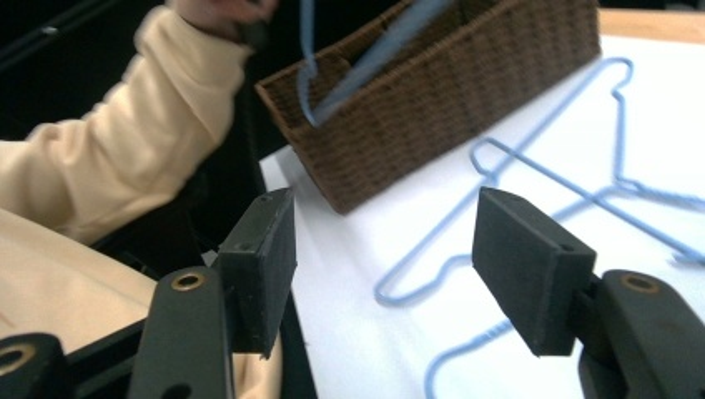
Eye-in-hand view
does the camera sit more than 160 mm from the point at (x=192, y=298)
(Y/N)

N.

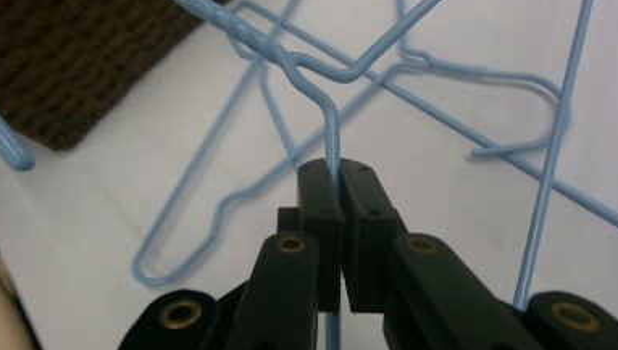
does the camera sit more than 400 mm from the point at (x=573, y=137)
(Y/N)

N.

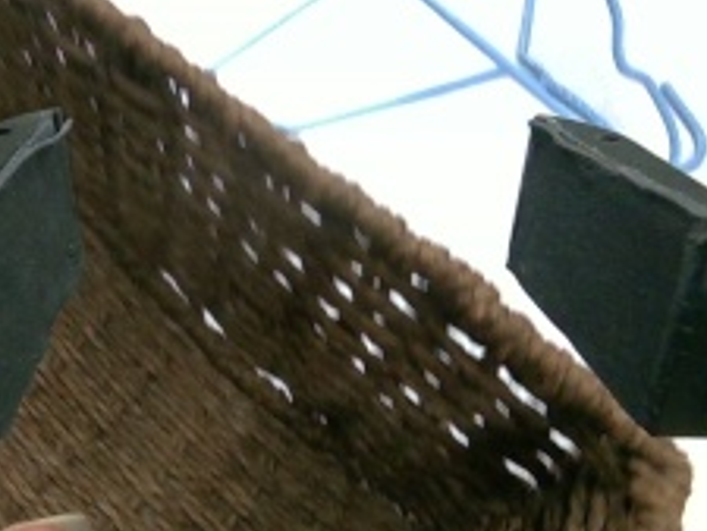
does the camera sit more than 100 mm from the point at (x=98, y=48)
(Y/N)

Y.

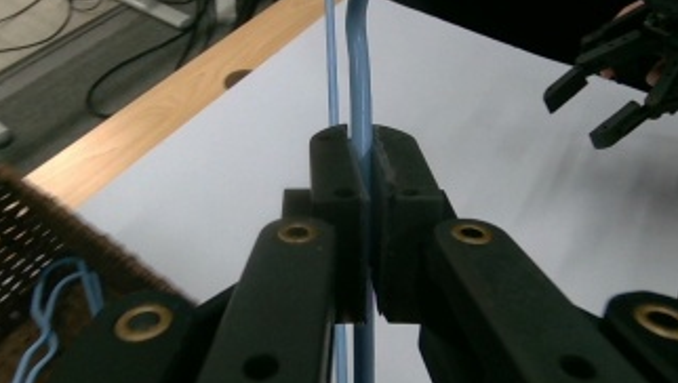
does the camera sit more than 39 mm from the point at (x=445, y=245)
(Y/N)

Y.

